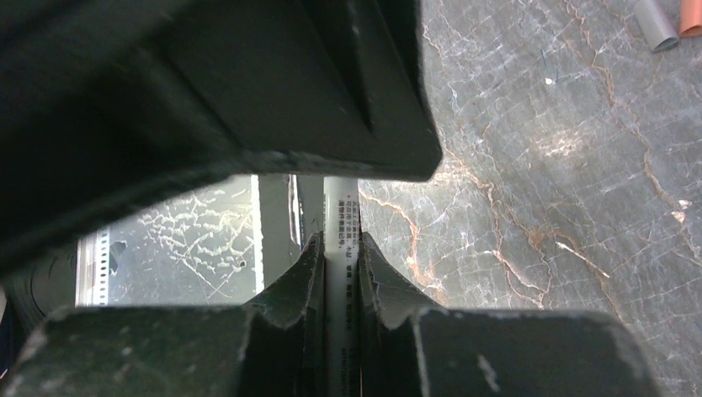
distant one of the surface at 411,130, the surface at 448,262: The surface at 448,262.
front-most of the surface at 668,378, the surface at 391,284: The surface at 391,284.
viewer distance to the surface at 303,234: 35.3 cm.
